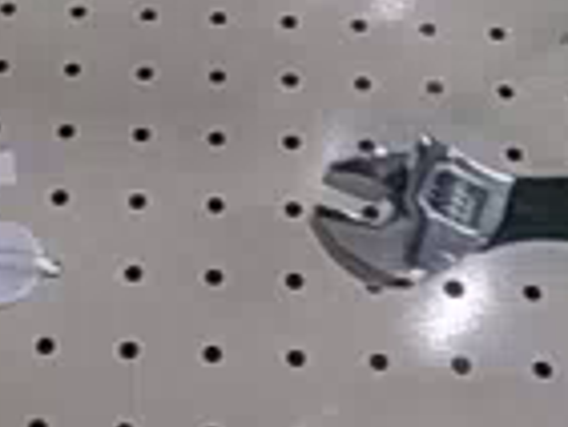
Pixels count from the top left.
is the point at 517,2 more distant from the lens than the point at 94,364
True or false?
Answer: True.
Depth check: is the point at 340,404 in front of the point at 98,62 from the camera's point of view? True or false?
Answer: True.
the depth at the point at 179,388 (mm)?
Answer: About 292 mm.
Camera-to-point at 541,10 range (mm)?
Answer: About 394 mm.
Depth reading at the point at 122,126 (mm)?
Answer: About 335 mm.
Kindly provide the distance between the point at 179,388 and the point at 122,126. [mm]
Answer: About 106 mm.
